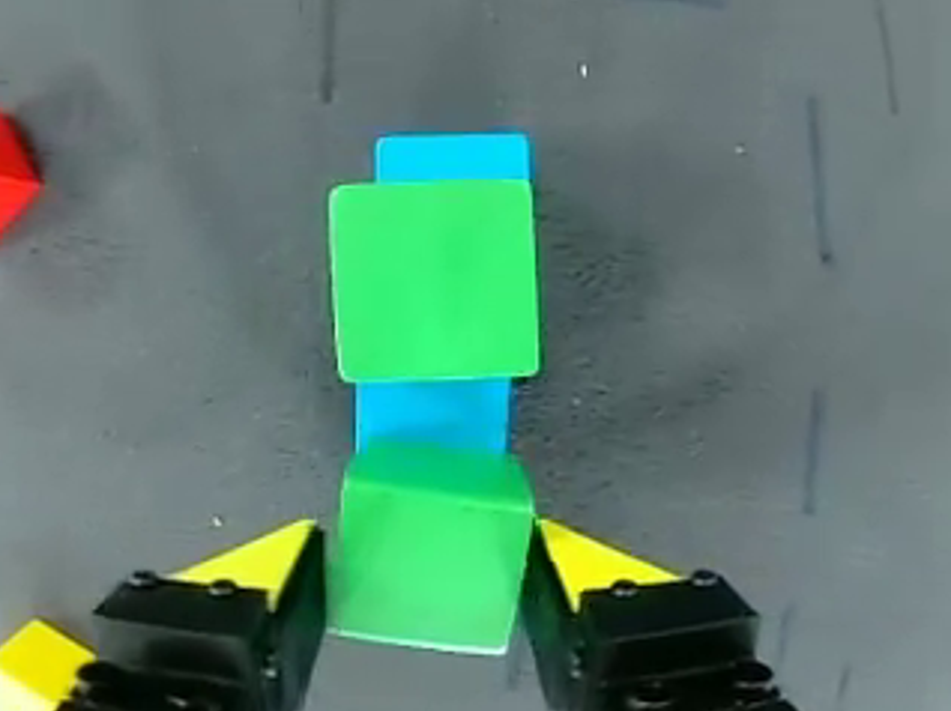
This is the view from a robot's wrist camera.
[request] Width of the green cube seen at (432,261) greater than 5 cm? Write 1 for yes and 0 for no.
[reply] 0
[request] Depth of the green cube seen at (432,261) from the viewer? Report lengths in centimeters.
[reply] around 9.2 cm
